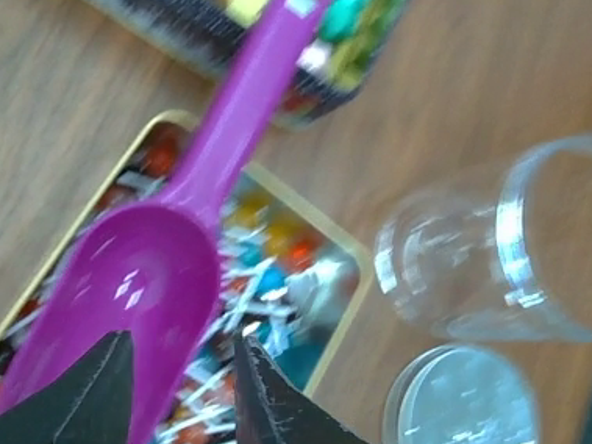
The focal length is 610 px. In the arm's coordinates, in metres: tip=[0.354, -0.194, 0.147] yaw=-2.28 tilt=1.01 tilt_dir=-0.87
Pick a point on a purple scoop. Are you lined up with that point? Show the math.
Purple scoop: pixel (141, 274)
Where the gripper would land, going straight down: (118, 342)
Offset right in the image: about 0.003 m
Offset up in the image: about 0.027 m
Image right, in the arm's axes = (cos(yaw), sin(yaw)) = (cos(-2.28), sin(-2.28)) = (-0.651, -0.759)
Image up, in the arm's axes = (-sin(yaw), cos(yaw)) = (0.759, -0.651)
Move = offset right * image right + offset up * image up = 0.003 * (-0.651, -0.759) + 0.027 * (0.759, -0.651) = (0.019, -0.020) m
New position = tip + move = (0.354, -0.194) + (0.019, -0.020) = (0.373, -0.214) m
Distance to move = sqrt(0.019^2 + (-0.020)^2) = 0.028 m
Lined up (within 0.02 m)? 0.028 >= 0.02, so no
